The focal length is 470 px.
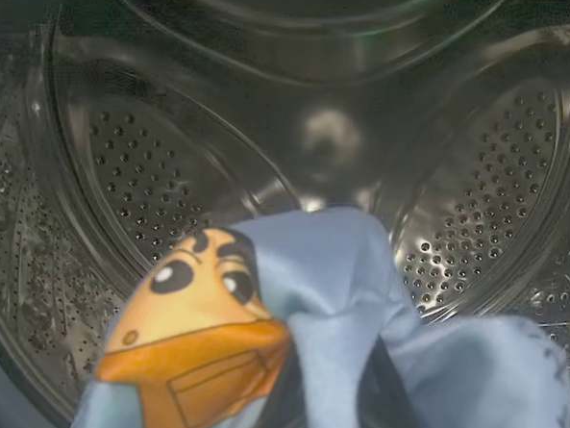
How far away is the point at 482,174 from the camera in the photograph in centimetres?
44.0

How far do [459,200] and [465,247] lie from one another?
51 millimetres

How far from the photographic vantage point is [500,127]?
1.399ft

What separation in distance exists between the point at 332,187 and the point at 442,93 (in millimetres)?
129

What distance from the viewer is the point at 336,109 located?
0.418 m

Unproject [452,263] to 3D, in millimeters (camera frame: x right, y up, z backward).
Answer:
(169, -50, -469)

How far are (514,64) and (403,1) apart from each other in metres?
0.116

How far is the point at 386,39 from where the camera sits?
0.400 m

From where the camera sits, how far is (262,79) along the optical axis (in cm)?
41.7

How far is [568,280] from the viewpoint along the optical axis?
1.307ft

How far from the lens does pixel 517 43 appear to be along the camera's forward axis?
0.401 metres

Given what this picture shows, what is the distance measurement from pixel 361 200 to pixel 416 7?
6.59 inches

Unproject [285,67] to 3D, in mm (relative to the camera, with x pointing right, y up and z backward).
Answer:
(1, 122, -415)

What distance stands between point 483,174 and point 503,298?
0.422 ft

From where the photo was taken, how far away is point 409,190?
0.442 meters

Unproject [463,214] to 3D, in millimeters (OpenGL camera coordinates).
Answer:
(174, -1, -453)

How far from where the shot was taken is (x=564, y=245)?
1.383ft
